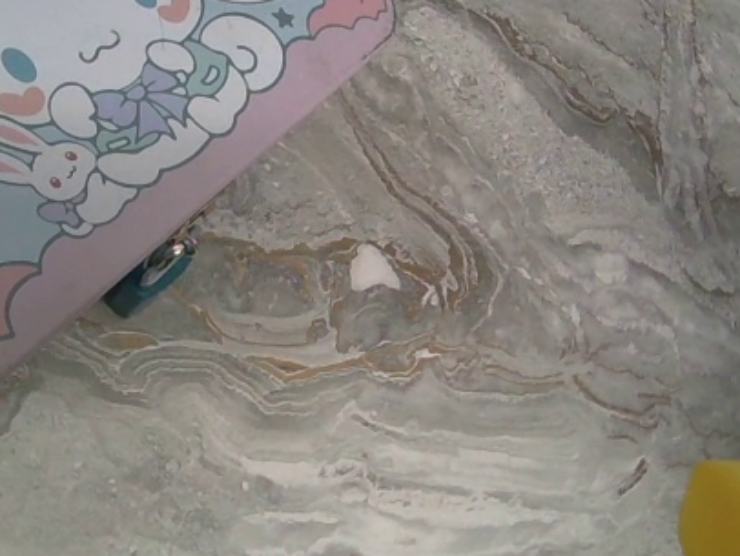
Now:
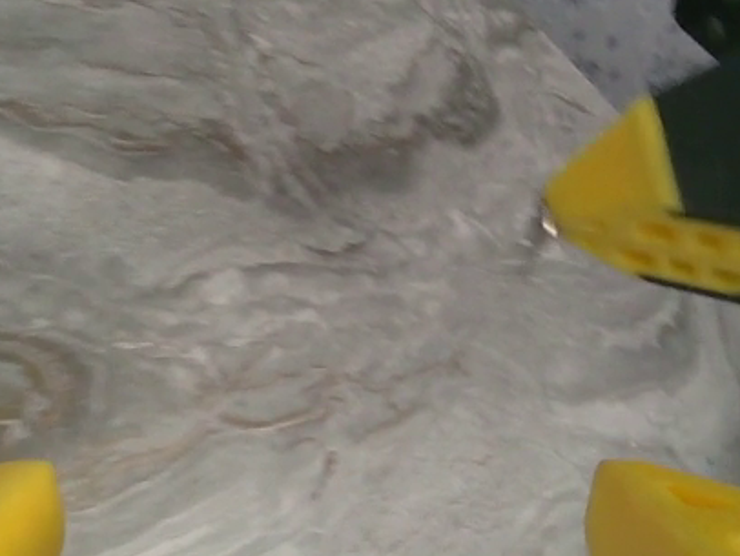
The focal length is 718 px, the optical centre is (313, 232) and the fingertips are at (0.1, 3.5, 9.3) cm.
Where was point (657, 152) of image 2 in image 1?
out of view
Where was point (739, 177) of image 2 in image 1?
out of view
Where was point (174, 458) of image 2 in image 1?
[529, 389]
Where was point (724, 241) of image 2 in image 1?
out of view
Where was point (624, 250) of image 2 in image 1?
out of view
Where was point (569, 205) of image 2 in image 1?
out of view
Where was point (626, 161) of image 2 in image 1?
out of view
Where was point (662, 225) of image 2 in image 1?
out of view
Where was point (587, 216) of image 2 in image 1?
out of view
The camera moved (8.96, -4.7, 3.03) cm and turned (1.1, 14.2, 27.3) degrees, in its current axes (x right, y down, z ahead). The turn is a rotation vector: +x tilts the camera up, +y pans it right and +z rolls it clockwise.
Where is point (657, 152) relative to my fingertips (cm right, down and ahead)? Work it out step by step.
Match in image 1: out of view, so can't triangulate
Depth by eye ≈ 18.5 cm
Right of the camera = (x − centre x) × depth ÷ focal length = (657 − 313) × 18.5 ÷ 718 = 8.9 cm
Down from the camera = (y − centre y) × depth ÷ focal length = (152 − 232) × 18.5 ÷ 718 = -2.1 cm
Offset = (right, down, depth) − fingertips = (8.9, -2.1, 18.5) − (0.1, 3.5, 9.3) = (8.8, -5.6, 9.2) cm
Would closing now pinch that exact spot? no
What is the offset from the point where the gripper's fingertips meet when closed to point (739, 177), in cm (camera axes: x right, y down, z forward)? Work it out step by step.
Match in image 1: out of view, so can't triangulate
Depth by eye ≈ 17.6 cm
Right of the camera ≈ 10.6 cm
Down from the camera ≈ -1.4 cm
Offset = (right, down, depth) − fingertips = (10.6, -1.4, 17.6) − (0.1, 3.5, 9.3) = (10.5, -4.9, 8.3) cm
Would closing now pinch that exact spot? no
